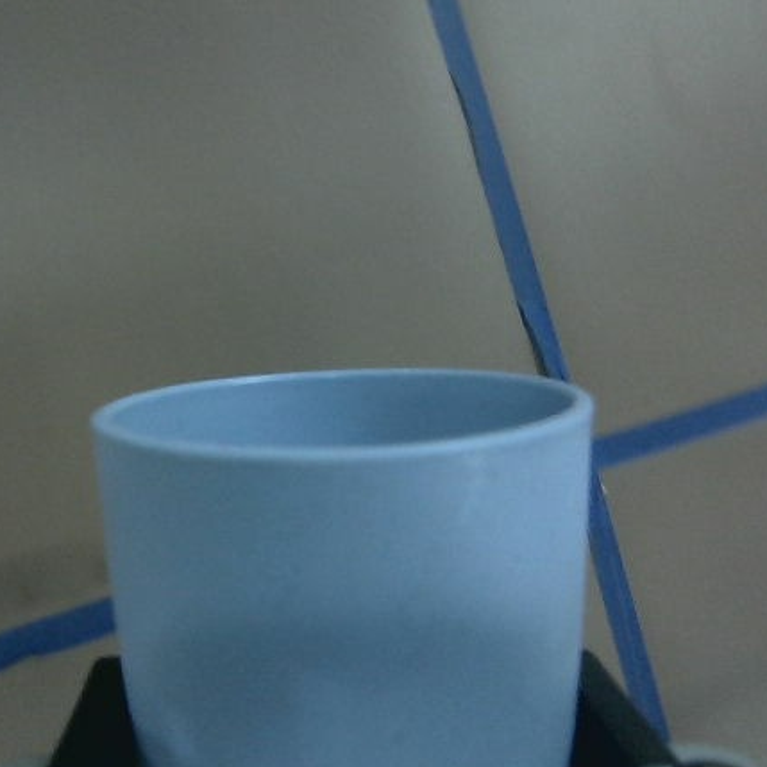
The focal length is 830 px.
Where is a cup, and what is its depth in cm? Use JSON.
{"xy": [345, 567], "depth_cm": 11.2}
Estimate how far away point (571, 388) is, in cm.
23.1
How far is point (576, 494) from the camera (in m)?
0.145
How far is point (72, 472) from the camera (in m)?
0.230
